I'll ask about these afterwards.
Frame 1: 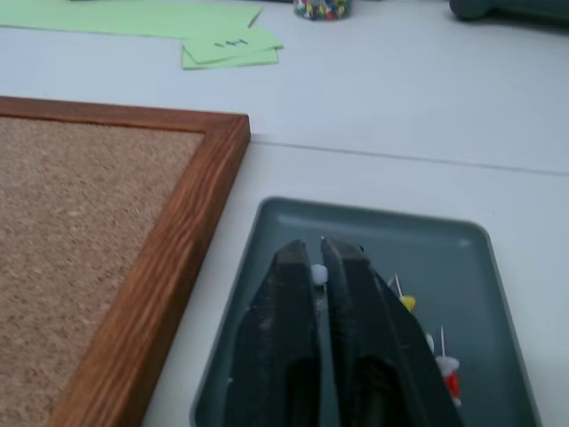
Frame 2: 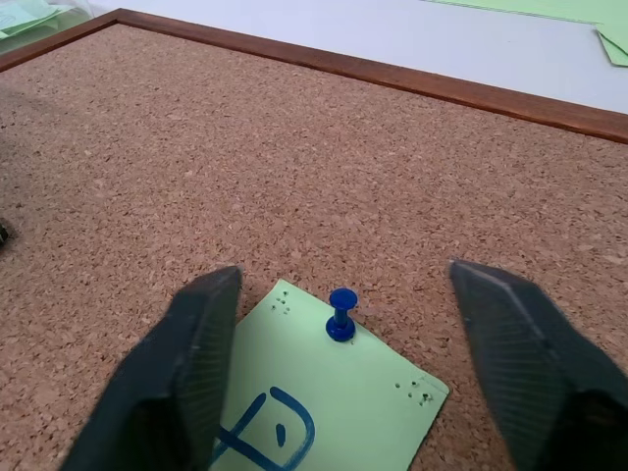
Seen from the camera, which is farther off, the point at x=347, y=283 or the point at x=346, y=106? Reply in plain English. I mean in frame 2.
Looking at the point at x=347, y=283 and the point at x=346, y=106, the one further back is the point at x=346, y=106.
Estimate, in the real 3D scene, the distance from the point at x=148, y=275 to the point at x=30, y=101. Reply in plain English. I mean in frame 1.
The segment joining the point at x=148, y=275 and the point at x=30, y=101 has a length of 6.2 in.
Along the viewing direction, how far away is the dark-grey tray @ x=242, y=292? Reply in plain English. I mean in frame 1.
The estimated depth of the dark-grey tray @ x=242, y=292 from the camera is 5.2 in.
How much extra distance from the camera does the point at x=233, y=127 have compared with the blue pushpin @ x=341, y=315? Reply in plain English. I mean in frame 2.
The range offset of the point at x=233, y=127 beyond the blue pushpin @ x=341, y=315 is 3.0 in.
